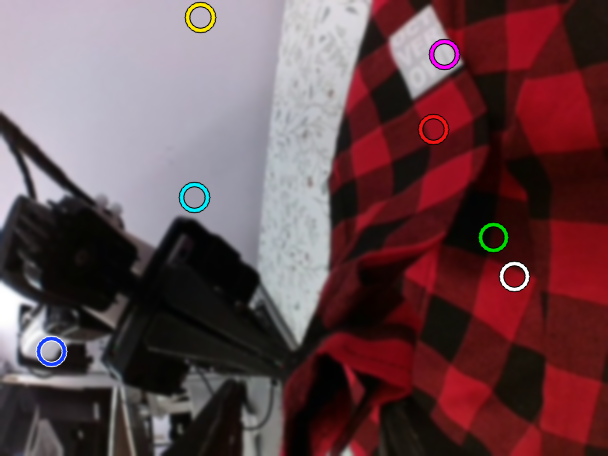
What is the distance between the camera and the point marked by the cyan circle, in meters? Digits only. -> 0.667
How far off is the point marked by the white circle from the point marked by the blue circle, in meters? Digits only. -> 0.505
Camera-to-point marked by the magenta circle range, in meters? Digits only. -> 0.197
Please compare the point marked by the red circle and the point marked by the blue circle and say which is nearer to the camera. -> point marked by the red circle
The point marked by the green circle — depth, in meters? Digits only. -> 0.179
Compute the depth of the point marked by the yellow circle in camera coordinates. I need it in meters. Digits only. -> 0.561
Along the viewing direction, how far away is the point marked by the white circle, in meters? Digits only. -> 0.163
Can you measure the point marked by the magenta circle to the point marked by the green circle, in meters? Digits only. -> 0.133
